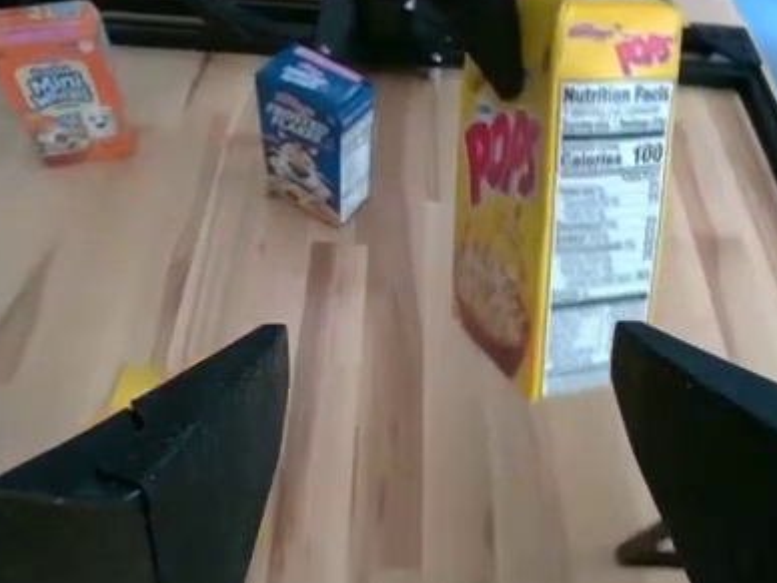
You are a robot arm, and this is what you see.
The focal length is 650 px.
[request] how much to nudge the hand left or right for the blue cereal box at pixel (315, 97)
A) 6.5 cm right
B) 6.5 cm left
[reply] B
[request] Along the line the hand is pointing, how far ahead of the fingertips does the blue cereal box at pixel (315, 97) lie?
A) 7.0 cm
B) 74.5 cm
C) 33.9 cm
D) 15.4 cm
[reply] C
